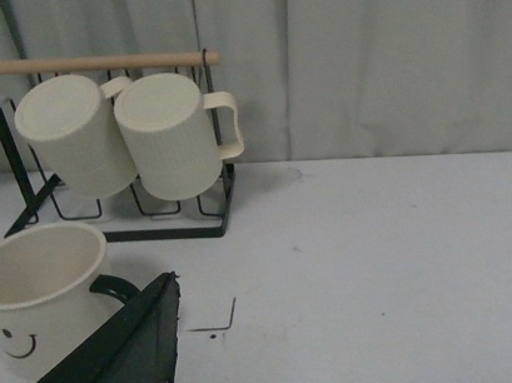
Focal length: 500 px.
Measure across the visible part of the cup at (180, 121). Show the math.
Actual size ≈ 11.5 cm
Edge pixels: (161, 74), (207, 188)
Size in pixels = √((207 − 161)² + (188 − 74)²) = 123 px
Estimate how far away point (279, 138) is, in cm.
62.9
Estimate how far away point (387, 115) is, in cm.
61.2
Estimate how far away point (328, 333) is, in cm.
41.3
